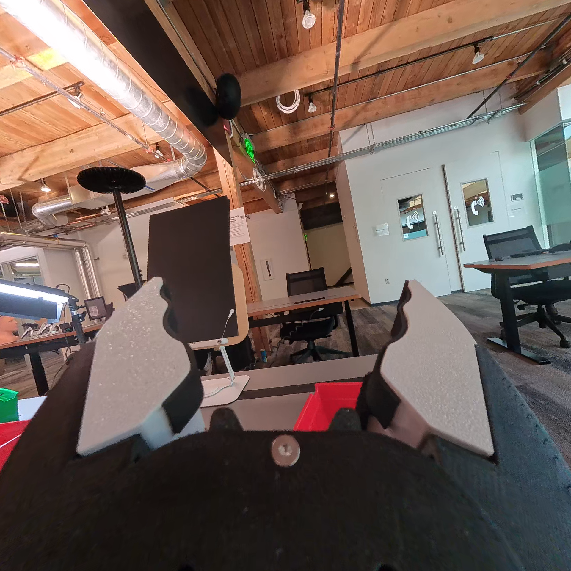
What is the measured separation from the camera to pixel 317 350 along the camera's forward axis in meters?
2.38

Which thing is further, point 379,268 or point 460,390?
point 379,268

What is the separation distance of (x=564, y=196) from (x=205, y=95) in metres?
5.44

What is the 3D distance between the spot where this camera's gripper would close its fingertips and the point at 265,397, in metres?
0.57

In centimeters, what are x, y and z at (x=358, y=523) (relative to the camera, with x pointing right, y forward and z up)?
(1.2, 4.1, -4.0)

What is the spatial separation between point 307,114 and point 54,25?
10.823ft

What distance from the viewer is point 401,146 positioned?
14.556 ft

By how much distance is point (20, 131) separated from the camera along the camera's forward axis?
3.07 metres

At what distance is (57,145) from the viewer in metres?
3.31

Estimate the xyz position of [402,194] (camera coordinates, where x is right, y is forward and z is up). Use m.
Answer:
(2.216, 4.525, 1.728)

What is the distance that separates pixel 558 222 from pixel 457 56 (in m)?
3.09

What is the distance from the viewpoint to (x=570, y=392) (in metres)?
1.41

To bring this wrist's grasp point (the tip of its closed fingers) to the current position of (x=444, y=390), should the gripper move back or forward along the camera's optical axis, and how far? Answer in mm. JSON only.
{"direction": "back", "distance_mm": 78}

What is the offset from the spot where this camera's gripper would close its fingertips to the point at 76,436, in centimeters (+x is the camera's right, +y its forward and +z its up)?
(-4.8, -8.9, -4.3)

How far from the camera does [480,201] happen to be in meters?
4.32

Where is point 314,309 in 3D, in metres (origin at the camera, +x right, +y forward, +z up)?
(0.232, 1.934, -0.191)

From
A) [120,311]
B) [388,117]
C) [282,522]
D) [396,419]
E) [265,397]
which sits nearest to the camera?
[282,522]

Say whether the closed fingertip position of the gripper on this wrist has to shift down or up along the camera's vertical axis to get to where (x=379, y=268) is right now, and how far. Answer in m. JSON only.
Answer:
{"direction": "up", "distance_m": 0.316}

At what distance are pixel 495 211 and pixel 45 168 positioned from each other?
722.6 cm

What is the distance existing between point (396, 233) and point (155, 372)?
513.6 centimetres

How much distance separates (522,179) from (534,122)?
2.887ft

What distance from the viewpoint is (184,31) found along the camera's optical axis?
86.60 inches

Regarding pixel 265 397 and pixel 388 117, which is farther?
pixel 388 117

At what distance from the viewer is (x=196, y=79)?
88.58 inches

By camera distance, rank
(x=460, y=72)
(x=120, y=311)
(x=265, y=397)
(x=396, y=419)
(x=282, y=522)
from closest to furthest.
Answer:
1. (x=282, y=522)
2. (x=396, y=419)
3. (x=120, y=311)
4. (x=265, y=397)
5. (x=460, y=72)

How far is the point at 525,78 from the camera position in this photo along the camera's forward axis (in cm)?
388.8

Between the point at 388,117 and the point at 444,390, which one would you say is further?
the point at 388,117
